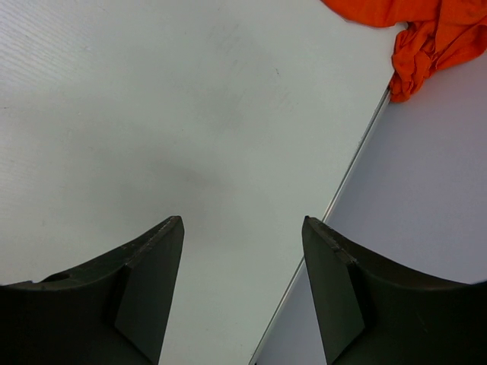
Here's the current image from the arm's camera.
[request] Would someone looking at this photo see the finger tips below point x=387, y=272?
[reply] no
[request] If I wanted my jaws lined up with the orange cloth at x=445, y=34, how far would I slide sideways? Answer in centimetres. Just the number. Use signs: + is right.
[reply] 27.3
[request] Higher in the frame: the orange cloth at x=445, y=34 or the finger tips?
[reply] the orange cloth at x=445, y=34
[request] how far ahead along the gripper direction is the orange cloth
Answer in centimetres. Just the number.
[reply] 33.0
